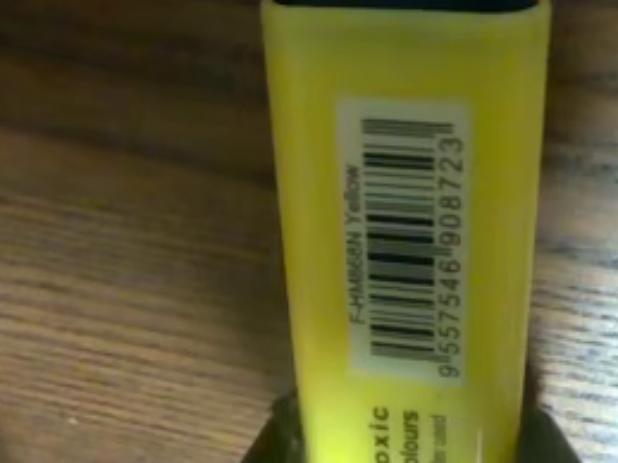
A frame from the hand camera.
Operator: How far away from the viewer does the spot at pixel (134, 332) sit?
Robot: ~10.9 cm
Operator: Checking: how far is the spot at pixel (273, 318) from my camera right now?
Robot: ~10.1 cm
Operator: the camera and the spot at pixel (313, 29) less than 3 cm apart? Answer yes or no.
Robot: No
